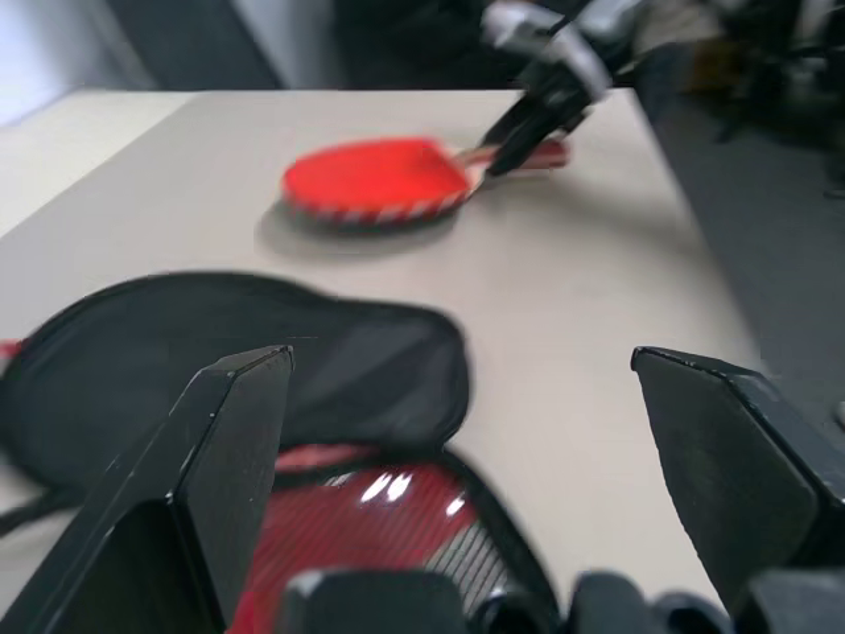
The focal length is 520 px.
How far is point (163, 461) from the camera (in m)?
0.061
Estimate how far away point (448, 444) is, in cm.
26.3
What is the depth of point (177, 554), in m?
0.060
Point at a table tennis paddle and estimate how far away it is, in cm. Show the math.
Position in the image: (353, 197)
Edge pixels: (281, 180), (482, 180)
Span in the image = 482 - 281 = 201 px
Real span ≈ 16.8 cm
Depth = focal length × real span / span in the image = 520 × 16.8 / 201 = 43.5 cm
